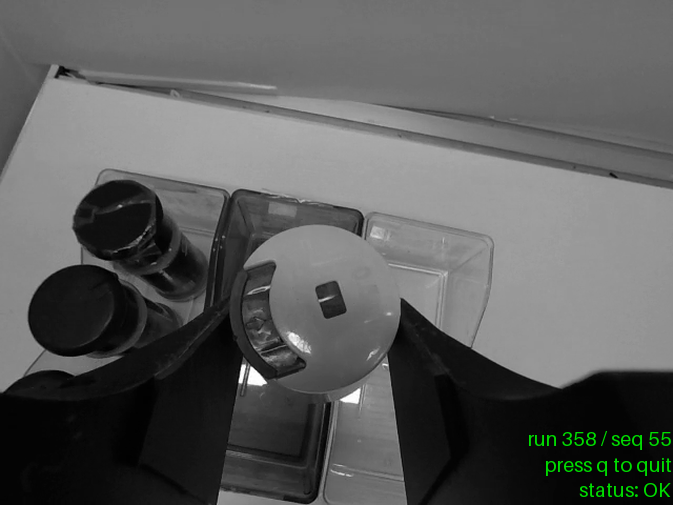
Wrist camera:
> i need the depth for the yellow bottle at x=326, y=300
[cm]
about 11.5 centimeters
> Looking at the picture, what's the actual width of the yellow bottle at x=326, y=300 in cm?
about 4.7 centimeters
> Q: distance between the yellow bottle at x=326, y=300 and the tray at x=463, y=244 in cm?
about 22.8 centimeters
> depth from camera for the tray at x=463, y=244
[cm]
about 31.7 centimeters
